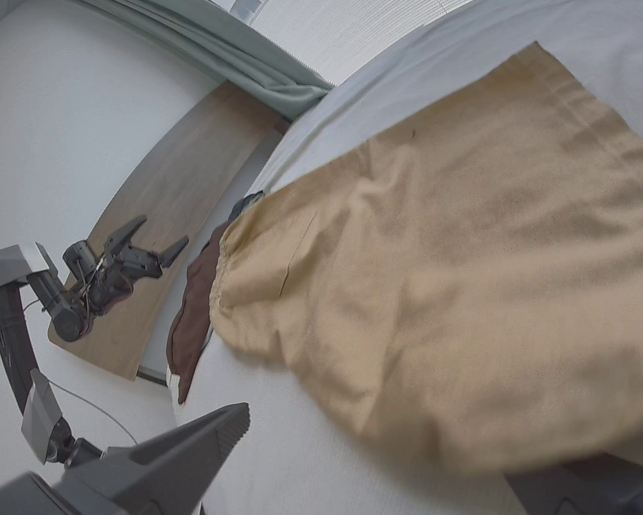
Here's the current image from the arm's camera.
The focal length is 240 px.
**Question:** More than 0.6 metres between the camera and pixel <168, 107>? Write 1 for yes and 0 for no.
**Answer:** 1

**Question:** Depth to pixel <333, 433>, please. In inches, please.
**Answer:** Maybe 4.7 inches.

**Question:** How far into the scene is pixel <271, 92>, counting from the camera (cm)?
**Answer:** I'd say 110.8 centimetres.

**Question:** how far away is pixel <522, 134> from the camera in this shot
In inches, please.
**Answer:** Approximately 4.5 inches.

